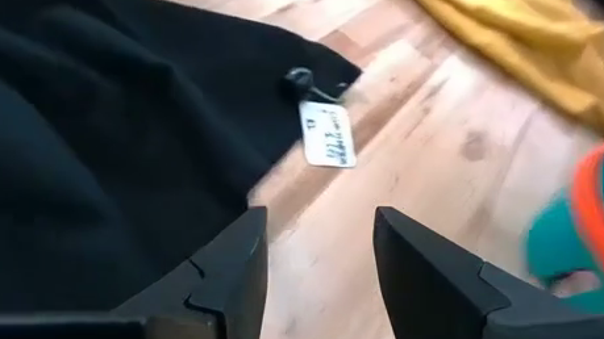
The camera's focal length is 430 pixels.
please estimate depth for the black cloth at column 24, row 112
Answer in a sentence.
Along the camera's viewing axis, the black cloth at column 24, row 112 is 20.0 centimeters out.
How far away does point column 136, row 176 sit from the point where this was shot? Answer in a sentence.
From where the picture was taken, point column 136, row 176 is about 22.8 centimeters away.
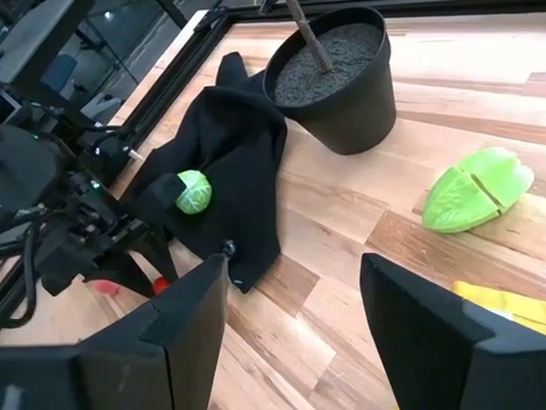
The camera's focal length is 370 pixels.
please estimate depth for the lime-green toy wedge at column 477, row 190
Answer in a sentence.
Along the camera's viewing axis, the lime-green toy wedge at column 477, row 190 is 26.2 centimeters out.
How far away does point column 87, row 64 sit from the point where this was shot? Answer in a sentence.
From where the picture was taken, point column 87, row 64 is about 340.4 centimeters away.
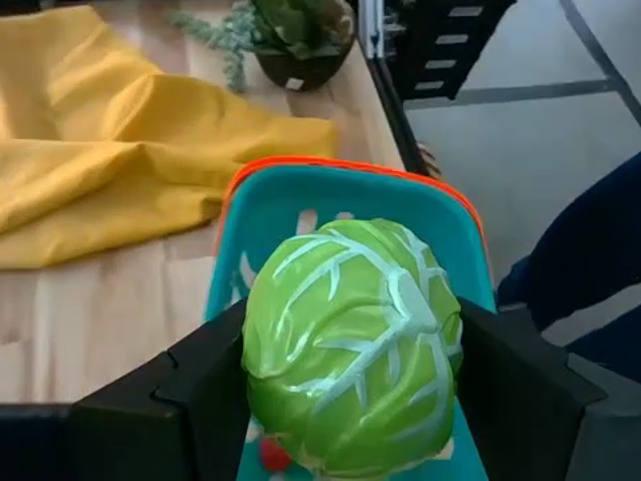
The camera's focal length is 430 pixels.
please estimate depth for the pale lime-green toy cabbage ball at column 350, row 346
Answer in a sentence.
Along the camera's viewing axis, the pale lime-green toy cabbage ball at column 350, row 346 is 6.6 centimeters out.
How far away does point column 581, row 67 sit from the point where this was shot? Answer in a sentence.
From where the picture was taken, point column 581, row 67 is about 190.4 centimeters away.
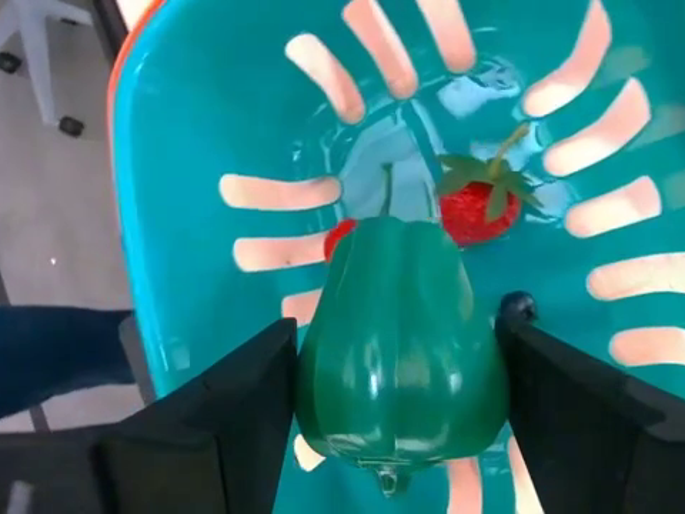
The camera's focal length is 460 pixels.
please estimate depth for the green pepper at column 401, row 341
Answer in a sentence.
Along the camera's viewing axis, the green pepper at column 401, row 341 is 8.5 centimeters out.
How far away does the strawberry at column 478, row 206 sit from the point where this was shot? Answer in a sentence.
From where the picture was taken, the strawberry at column 478, row 206 is about 17.2 centimeters away.
